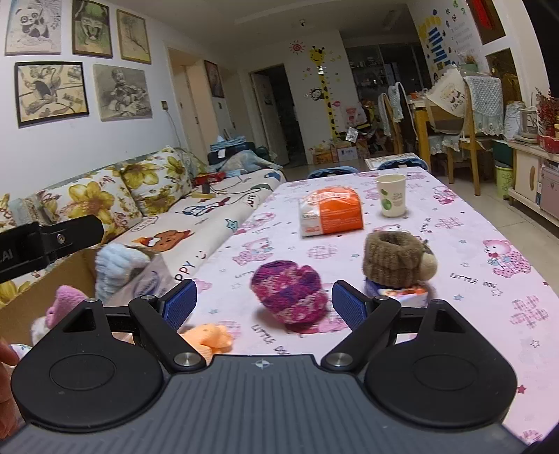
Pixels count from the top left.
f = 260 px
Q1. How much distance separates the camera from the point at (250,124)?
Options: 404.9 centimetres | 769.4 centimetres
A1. 404.9 centimetres

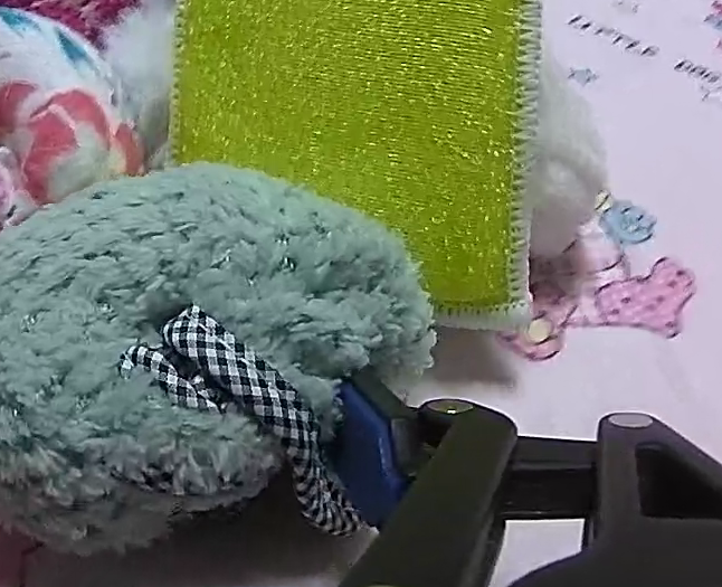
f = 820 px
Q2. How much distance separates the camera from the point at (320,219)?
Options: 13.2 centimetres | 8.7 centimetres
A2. 13.2 centimetres

